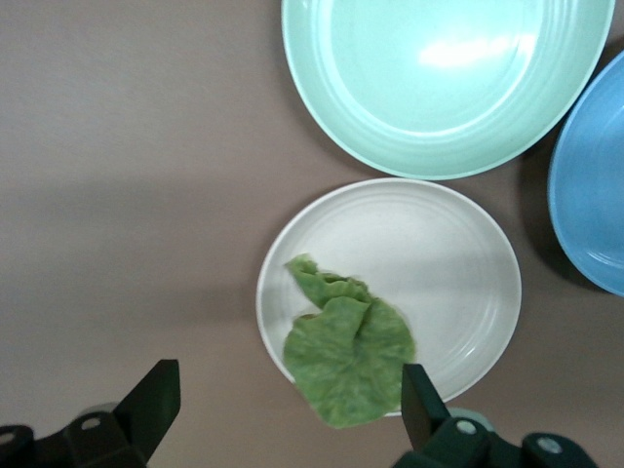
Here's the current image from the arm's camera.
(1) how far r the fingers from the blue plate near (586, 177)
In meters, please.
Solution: 0.256 m
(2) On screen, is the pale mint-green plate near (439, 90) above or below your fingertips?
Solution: above
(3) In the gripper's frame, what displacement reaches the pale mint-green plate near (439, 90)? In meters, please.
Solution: right 0.095 m, up 0.155 m, forward 0.107 m
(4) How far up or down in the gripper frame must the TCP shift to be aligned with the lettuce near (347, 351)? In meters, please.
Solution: down 0.042 m
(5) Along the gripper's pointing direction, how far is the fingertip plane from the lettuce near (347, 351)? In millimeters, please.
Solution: 139 mm
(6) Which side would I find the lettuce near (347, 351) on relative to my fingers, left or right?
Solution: right
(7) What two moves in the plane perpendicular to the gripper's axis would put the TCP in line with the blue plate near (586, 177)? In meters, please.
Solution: right 0.207 m, up 0.096 m
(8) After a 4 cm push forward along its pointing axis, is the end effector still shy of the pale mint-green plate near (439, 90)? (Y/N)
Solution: Y
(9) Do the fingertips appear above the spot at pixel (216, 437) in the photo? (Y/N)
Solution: Y
